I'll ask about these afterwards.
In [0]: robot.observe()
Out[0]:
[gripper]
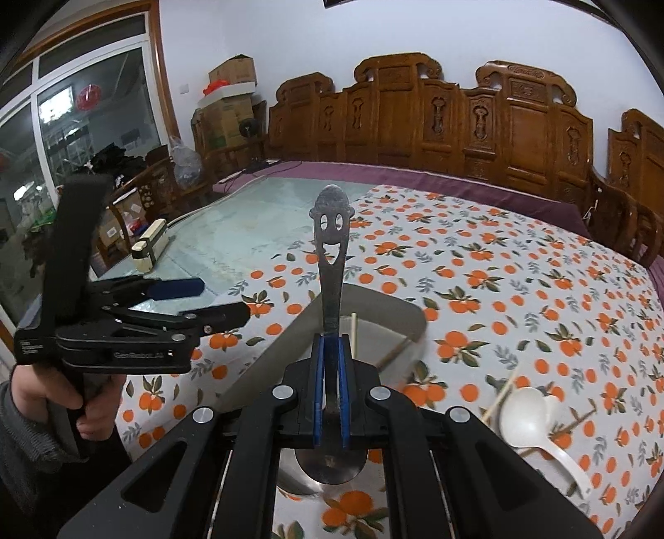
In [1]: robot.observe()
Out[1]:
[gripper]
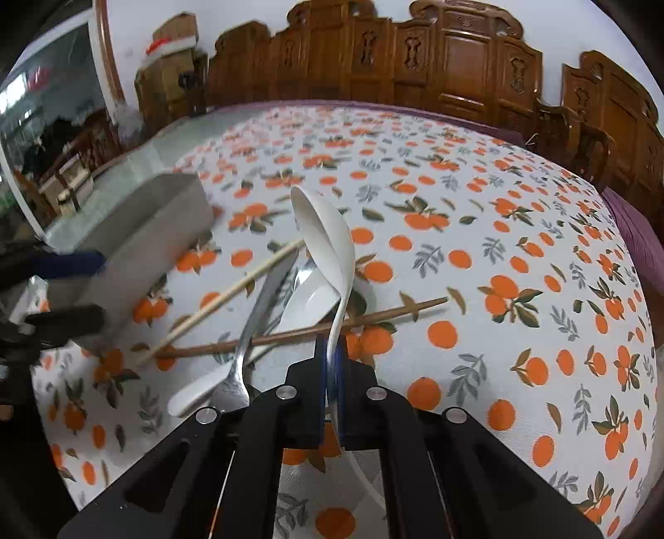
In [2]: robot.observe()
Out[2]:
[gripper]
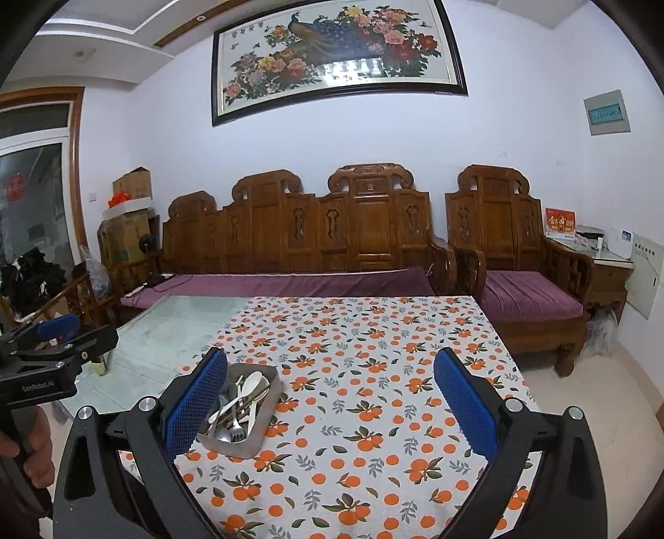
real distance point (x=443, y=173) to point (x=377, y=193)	0.444 metres.
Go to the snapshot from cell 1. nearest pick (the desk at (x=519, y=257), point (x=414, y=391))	Point (x=414, y=391).
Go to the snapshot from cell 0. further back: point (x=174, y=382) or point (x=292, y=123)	Point (x=292, y=123).
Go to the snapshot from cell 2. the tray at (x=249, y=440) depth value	0.339 metres.
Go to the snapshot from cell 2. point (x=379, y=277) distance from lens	1.388 metres.
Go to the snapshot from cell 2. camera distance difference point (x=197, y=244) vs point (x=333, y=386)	1.295 metres.
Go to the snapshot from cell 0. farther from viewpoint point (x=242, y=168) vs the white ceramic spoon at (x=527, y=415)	Point (x=242, y=168).
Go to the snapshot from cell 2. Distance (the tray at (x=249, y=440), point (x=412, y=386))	0.338 metres.
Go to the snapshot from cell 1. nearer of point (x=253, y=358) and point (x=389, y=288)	Point (x=253, y=358).
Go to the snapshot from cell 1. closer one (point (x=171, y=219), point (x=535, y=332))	Point (x=535, y=332).
